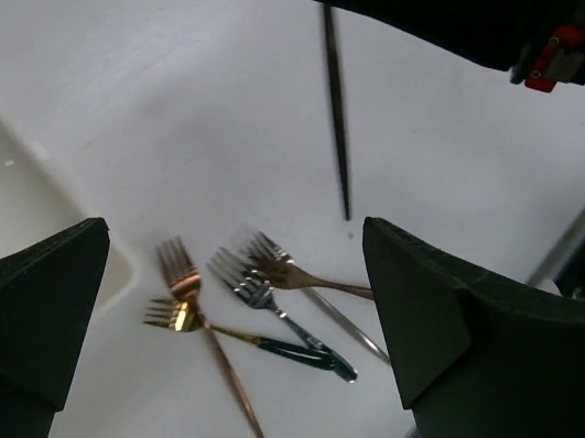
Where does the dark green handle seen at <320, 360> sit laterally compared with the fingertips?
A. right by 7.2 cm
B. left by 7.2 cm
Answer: A.
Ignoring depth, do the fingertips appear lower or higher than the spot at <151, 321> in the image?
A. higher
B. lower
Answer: A.
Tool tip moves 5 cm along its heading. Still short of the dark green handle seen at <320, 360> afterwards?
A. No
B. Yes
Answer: A.
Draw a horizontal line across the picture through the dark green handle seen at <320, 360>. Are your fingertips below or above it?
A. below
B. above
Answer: B.
